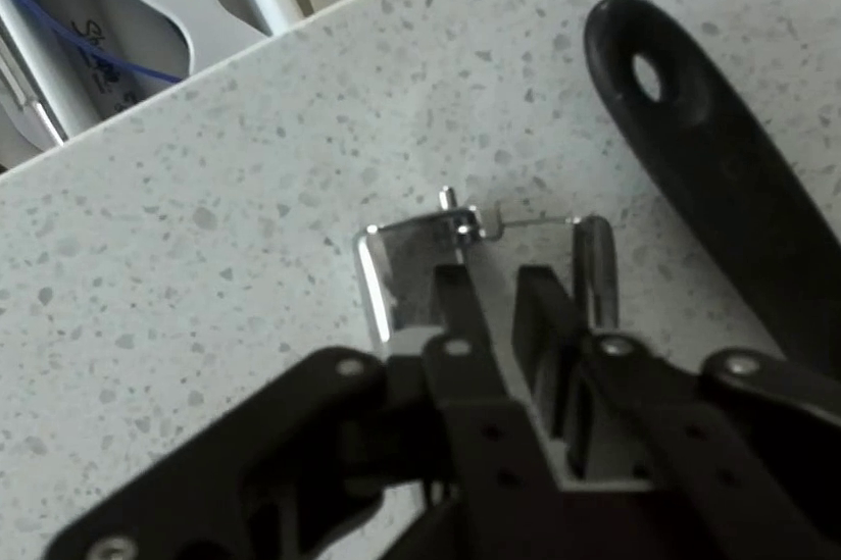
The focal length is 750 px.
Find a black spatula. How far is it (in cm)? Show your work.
Pixel: (738, 197)
Opposite edges: (701, 243), (795, 174)
Span in pixels = √((795 - 701)² + (243 - 174)²) = 117 px
Real span ≈ 2.6 cm
Depth = focal length × real span / span in pixels = 750 × 2.6 / 117 = 16.7 cm
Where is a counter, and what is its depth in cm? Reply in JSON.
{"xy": [106, 362], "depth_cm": 17.8}
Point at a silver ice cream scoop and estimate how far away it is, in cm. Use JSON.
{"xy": [464, 226], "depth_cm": 18.1}
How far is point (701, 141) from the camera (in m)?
0.173
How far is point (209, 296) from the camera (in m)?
0.180
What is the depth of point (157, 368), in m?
0.179
